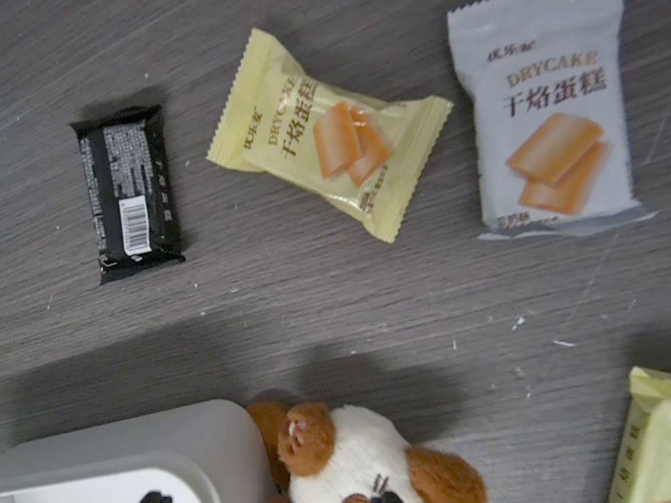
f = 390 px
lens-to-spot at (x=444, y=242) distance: 17.7 cm
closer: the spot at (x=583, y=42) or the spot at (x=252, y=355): the spot at (x=583, y=42)
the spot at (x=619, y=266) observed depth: 16.7 cm
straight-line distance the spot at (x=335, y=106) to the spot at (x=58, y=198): 16.8 cm
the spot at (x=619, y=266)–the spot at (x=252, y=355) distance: 15.8 cm
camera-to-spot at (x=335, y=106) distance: 16.6 cm
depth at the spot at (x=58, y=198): 21.2 cm
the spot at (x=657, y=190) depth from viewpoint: 16.4 cm
